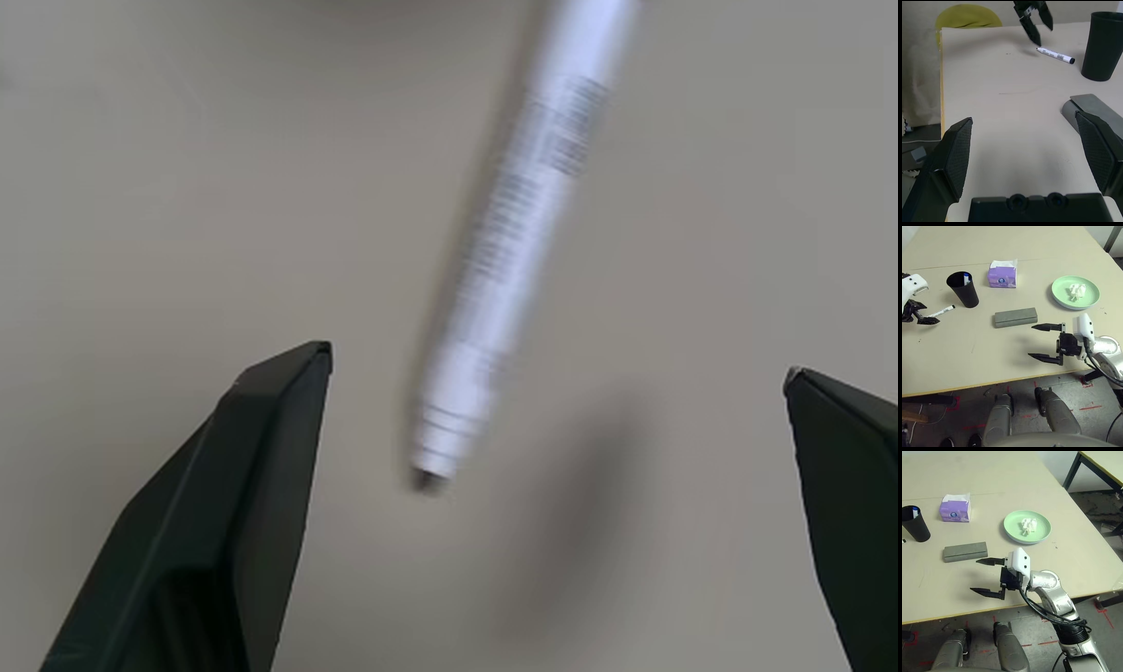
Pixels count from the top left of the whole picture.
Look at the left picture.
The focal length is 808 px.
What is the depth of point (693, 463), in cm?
16.4
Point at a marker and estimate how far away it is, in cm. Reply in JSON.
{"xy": [520, 217], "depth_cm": 16.5}
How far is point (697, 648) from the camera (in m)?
0.167
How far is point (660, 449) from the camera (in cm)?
16.5
